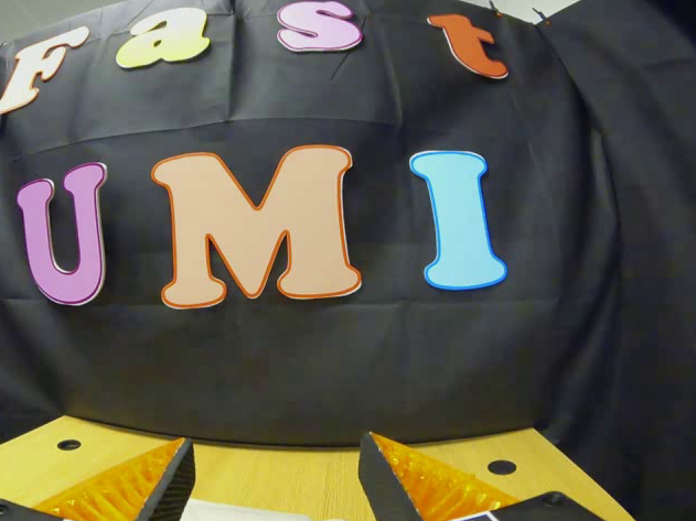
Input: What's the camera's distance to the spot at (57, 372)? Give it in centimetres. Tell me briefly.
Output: Maybe 53.6 centimeters.
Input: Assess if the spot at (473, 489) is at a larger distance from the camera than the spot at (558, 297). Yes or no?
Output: No.
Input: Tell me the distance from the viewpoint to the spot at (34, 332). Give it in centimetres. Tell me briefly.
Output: 51.9 centimeters from the camera.
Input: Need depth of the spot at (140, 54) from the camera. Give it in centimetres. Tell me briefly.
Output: The camera is 53.8 centimeters from the spot at (140, 54).
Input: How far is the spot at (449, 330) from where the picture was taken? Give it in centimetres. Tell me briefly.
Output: Approximately 61.4 centimeters.
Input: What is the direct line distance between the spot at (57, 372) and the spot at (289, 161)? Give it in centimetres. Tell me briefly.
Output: Around 70.7 centimeters.
